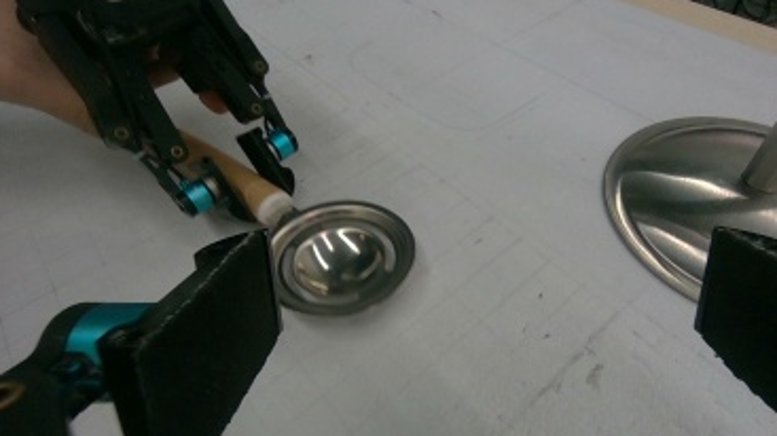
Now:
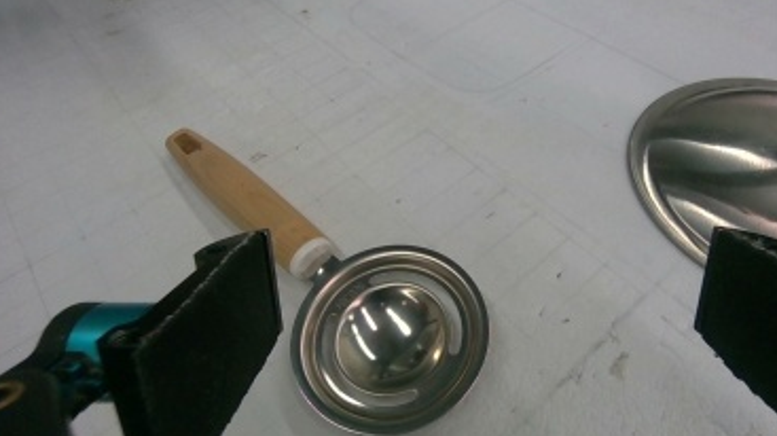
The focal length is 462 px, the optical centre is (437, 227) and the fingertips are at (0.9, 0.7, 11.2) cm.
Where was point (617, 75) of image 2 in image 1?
[594, 114]
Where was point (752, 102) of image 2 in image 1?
[714, 139]
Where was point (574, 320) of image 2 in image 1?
[554, 335]
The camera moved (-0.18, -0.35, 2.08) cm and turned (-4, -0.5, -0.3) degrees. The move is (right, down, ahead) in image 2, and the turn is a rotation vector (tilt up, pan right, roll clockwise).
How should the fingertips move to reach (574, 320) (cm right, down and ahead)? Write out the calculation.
Match in image 1: (554, 335)
Lens distortion: small
Corrected for the turn = (554, 335) rotated by (4, 0.5, 0.3) degrees = (556, 302)
Shift in x = 556 - 574 = -18 px
Pixels from centre = 556 - 437 = 119 px
Depth = (focal length * move right - pixels from centre * move ahead) / shift = (462 * (-0.18) - 119 * 2.08) / (-18) = (-83.16 - 247.52) / (-18) = -330.68 / (-18) = 18.4 cm
Right of the camera = (x - centre x) * depth / focal length = (574 - 437) * 18.4 / 462 = 5.5 cm
Down from the camera = (y - centre y) * depth / focal length = (320 - 227) * 18.4 / 462 = 3.7 cm
From the fingertips = (right, down, depth) - fingertips = (5.5, 3.7, 18.4) - (0.9, 0.7, 11.2) = (4.6, 3.0, 7.2) cm
Would the fingertips close on that exact spot? no
